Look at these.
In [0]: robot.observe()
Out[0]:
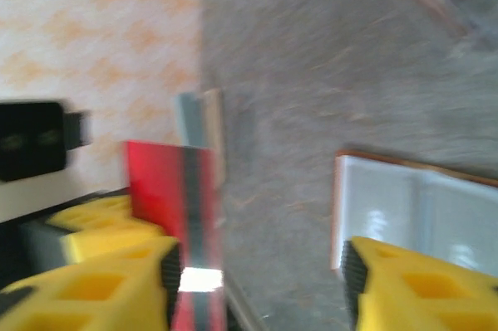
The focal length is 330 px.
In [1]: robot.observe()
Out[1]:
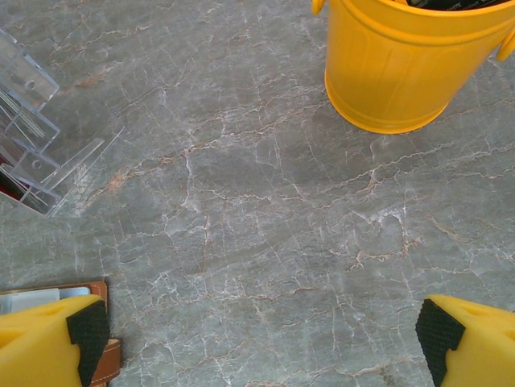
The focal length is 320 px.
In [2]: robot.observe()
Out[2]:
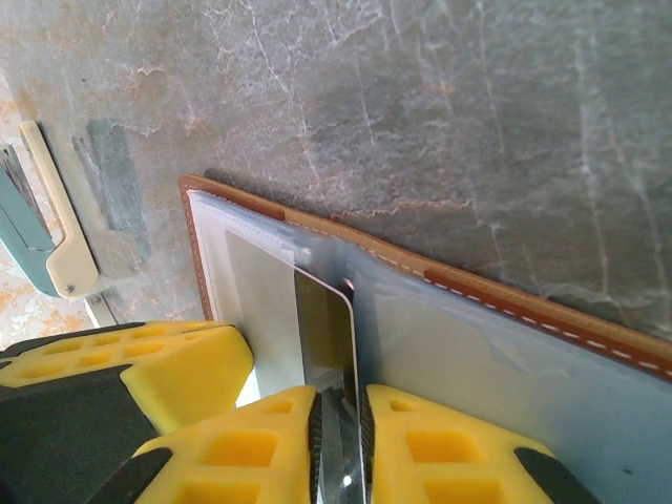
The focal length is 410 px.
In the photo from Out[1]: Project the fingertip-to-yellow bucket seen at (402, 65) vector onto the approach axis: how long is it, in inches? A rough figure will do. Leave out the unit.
4

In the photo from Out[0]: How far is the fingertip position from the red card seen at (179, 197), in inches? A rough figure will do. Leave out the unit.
2

